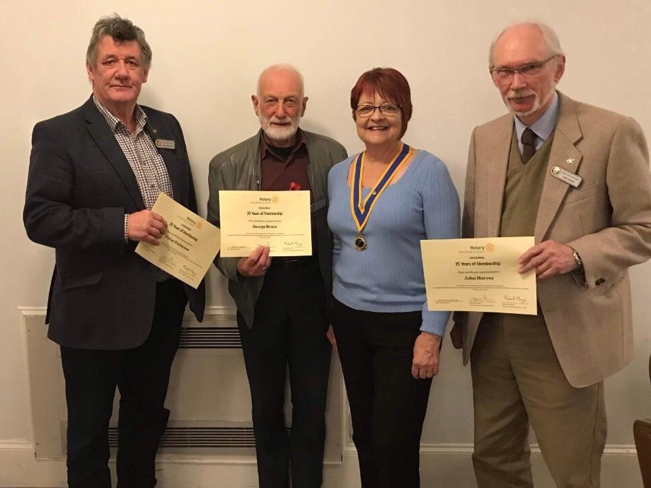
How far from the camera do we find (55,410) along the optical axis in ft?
8.50

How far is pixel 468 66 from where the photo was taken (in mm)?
2269

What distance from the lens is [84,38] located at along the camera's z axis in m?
2.34

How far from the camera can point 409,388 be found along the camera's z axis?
1749 mm

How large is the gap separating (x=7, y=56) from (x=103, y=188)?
103 cm

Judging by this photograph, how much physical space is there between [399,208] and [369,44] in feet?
3.17

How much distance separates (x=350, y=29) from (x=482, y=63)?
602 millimetres

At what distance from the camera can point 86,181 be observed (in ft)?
6.14

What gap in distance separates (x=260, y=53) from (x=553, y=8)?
4.24ft

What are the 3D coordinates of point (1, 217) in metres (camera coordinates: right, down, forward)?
(-1.57, -0.13, 2.48)

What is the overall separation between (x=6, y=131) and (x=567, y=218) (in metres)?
2.43

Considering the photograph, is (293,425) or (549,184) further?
(293,425)

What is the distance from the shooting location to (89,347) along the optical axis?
76.2 inches

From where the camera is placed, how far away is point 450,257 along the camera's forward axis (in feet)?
5.21

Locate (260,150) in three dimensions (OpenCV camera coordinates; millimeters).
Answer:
(-261, -375, 2047)

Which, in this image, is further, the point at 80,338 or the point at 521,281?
the point at 80,338

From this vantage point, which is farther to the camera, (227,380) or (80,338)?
(227,380)

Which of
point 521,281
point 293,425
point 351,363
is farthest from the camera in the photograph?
point 293,425

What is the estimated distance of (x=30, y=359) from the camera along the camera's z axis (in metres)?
2.55

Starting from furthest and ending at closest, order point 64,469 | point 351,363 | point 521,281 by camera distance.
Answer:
point 64,469
point 351,363
point 521,281

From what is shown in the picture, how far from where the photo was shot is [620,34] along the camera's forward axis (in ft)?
7.26

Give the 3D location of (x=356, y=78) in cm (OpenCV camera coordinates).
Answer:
(14, -75, 232)

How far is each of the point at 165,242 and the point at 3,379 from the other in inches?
57.5
